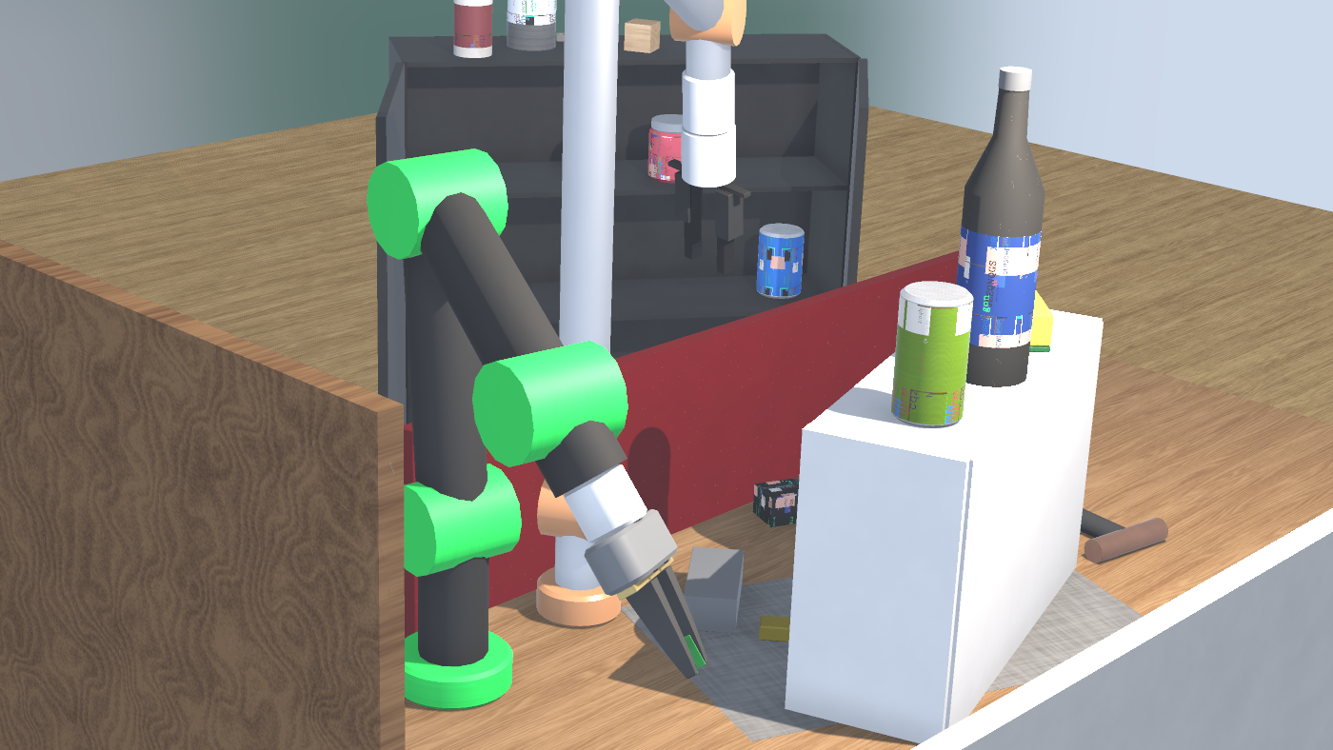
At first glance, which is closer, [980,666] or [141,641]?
[141,641]

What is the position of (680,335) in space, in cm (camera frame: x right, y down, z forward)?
(2.4, -6.7, 370.4)

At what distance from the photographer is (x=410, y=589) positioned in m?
2.371

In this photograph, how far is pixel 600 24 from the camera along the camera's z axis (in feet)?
6.567

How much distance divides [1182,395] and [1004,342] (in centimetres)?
92.7

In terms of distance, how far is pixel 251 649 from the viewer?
1.428 meters

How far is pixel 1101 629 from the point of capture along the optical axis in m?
2.243

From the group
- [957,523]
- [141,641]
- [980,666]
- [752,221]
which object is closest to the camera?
[141,641]

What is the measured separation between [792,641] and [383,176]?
0.574 m

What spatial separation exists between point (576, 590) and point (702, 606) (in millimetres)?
129

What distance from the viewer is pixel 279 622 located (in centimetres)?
139.8

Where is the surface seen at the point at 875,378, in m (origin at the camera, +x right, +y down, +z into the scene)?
(0.202, 0.003, 2.097)

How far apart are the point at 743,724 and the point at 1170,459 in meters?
0.899

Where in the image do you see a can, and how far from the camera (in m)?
(931, 354), 1.949 m

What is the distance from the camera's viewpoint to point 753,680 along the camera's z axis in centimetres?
211.1

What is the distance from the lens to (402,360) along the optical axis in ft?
10.916

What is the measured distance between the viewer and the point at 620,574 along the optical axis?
170.5 cm

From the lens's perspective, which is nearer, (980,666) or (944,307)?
(944,307)

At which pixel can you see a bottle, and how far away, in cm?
(1003, 241), 203.6 cm
